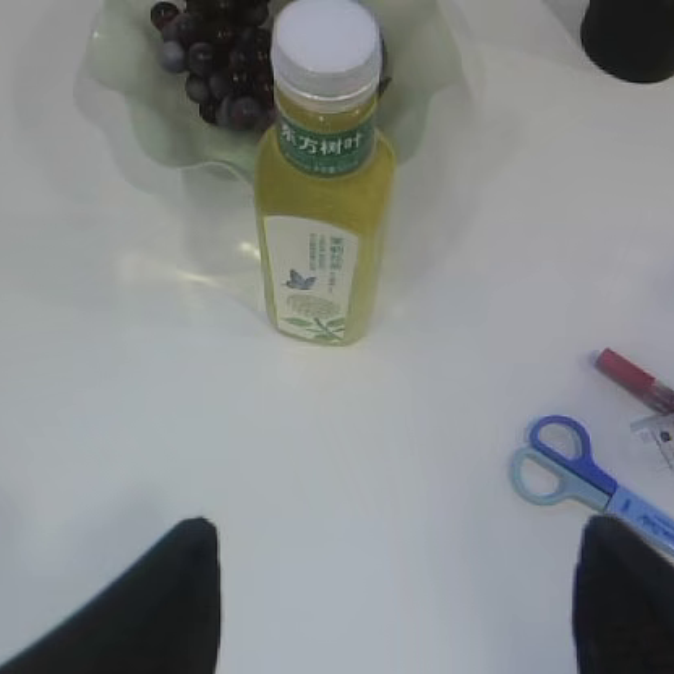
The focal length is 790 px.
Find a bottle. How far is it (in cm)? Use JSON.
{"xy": [324, 170], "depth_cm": 32.7}
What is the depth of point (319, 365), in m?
0.46
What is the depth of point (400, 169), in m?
0.52
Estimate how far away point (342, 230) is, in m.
0.35
